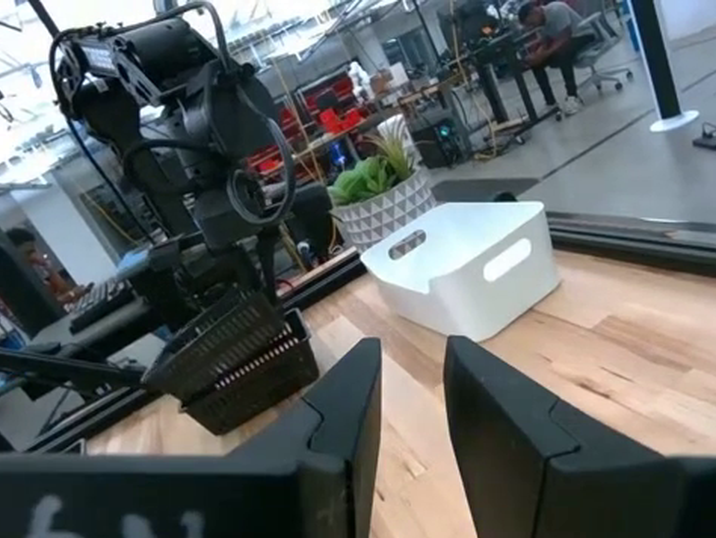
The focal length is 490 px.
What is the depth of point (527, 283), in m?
0.470
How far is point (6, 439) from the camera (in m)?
0.701
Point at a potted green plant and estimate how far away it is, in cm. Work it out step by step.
Position in the image: (381, 195)
Opposite edges: (334, 215), (416, 163)
Size in the image = sqrt((416 - 334)^2 + (215 - 163)^2) = 97 px
True size: about 14.4 cm
Depth = focal length * true size / size in the image = 490 * 14.4 / 97 = 72.7 cm
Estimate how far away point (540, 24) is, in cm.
400.0
